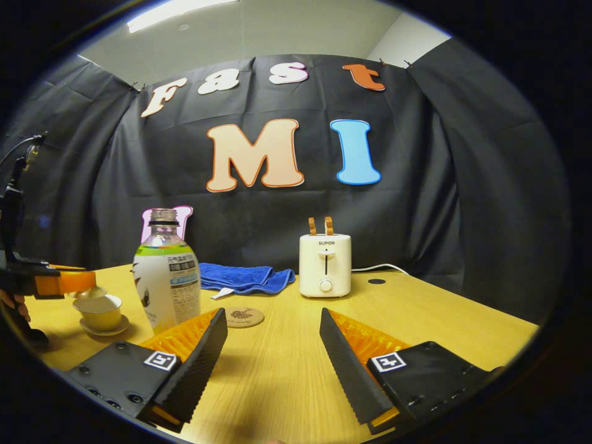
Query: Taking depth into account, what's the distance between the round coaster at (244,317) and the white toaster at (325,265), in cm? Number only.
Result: 23
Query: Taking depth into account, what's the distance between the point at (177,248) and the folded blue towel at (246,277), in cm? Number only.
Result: 49
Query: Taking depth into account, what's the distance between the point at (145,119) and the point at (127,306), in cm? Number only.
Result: 125
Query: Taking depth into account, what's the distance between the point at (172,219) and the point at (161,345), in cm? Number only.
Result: 13
